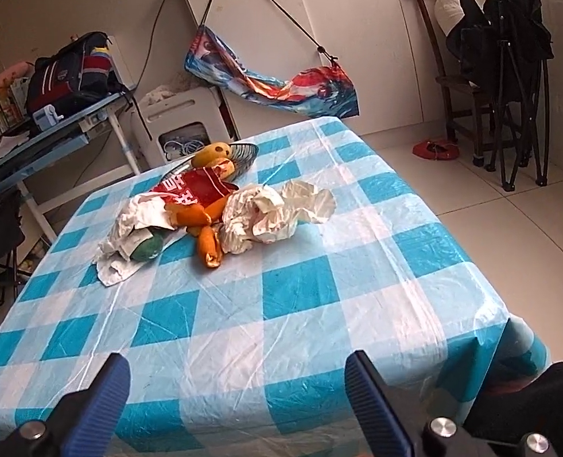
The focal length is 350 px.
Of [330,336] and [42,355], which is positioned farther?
[42,355]

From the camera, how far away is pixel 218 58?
1.156m

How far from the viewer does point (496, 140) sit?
1.110 metres

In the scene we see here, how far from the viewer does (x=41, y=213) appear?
139.2cm

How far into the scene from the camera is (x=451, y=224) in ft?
3.096

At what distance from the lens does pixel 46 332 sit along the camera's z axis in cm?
29.1

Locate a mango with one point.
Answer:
[213,152]

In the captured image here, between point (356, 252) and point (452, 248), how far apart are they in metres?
0.076

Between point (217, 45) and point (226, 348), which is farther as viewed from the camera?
point (217, 45)

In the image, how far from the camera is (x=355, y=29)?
1192 millimetres

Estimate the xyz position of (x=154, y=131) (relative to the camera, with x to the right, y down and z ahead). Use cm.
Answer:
(-48.7, -39.1, 128.6)

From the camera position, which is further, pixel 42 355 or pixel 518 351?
pixel 42 355

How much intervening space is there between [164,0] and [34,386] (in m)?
1.517

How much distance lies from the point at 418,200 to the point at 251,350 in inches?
7.97

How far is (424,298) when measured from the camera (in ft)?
0.692

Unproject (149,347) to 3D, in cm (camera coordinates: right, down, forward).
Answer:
(-9.8, 8.9, 24.1)

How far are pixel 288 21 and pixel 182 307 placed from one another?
3.992 ft

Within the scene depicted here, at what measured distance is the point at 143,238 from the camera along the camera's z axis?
34.6 centimetres
